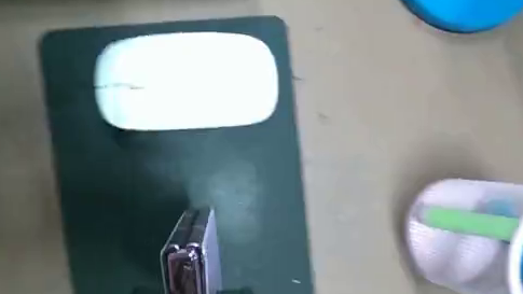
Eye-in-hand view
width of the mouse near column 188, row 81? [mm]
My estimate is 57 millimeters.
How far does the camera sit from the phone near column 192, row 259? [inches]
Somewhere near 5.1 inches.
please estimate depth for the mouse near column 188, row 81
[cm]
It's 24.9 centimeters away.
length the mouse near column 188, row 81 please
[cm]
Maybe 11.5 centimeters.
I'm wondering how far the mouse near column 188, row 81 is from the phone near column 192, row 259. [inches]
roughly 5.8 inches
